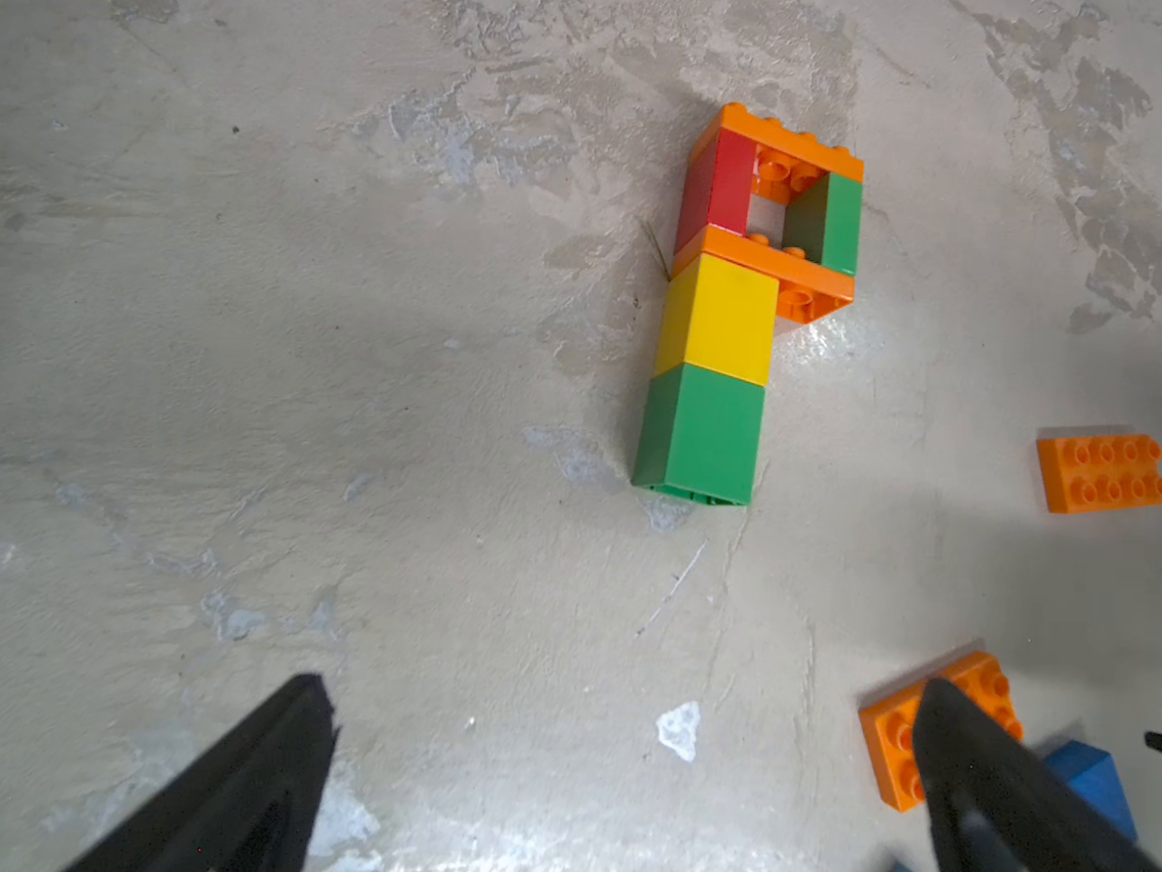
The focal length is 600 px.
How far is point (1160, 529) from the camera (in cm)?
29.5
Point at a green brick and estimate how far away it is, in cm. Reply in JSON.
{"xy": [706, 408], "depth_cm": 20.1}
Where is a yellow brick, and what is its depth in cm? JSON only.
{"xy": [718, 318], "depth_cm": 20.9}
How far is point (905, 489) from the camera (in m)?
0.255
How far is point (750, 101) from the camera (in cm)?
27.3
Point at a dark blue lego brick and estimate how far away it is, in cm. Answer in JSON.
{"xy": [1078, 760], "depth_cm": 24.6}
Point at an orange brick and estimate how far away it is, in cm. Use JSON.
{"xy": [1102, 471], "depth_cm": 27.9}
